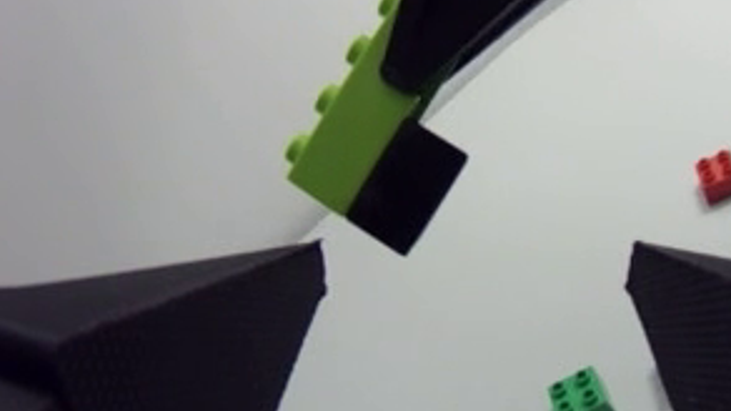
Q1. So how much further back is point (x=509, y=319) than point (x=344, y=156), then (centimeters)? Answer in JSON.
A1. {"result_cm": 27.2}

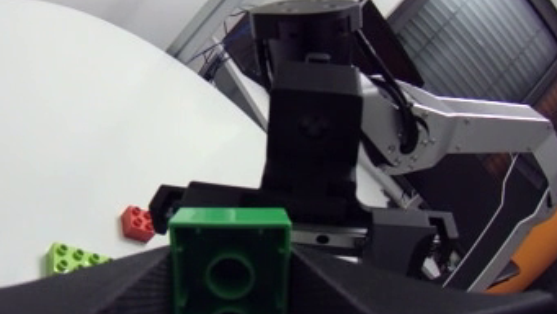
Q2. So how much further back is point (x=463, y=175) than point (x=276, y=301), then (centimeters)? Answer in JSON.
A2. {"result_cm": 168.1}

